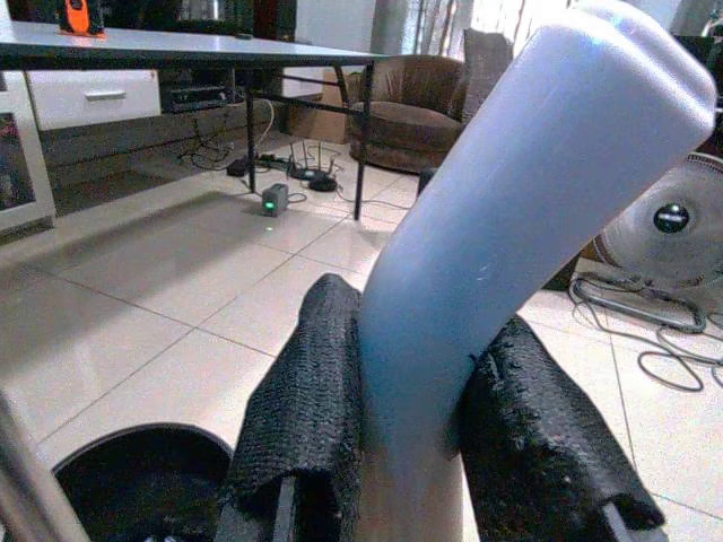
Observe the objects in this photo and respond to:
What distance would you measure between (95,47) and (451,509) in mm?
895

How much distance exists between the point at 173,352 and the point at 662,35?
115.5 cm

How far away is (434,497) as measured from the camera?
3.23 inches

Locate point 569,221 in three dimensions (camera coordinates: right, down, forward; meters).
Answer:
(0.029, -0.006, 0.064)

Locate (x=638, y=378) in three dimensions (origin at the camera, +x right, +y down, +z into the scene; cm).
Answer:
(70.9, 28.8, 117.3)

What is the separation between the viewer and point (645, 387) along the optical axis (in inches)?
45.03

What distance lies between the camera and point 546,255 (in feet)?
0.219

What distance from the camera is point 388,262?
81 millimetres

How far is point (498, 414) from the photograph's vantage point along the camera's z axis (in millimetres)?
61

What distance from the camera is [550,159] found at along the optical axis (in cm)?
6.2

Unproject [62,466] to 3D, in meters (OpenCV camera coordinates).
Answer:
(-0.352, 0.234, 0.534)

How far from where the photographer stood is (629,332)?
53.63 inches

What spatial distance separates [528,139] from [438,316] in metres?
0.028

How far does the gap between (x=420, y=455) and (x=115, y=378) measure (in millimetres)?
1086

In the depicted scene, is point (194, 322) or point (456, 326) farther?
point (194, 322)

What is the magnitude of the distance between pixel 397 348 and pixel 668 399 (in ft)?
4.316

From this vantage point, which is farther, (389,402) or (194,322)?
(194,322)

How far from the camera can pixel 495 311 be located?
6.7 cm

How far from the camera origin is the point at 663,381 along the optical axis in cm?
117.3
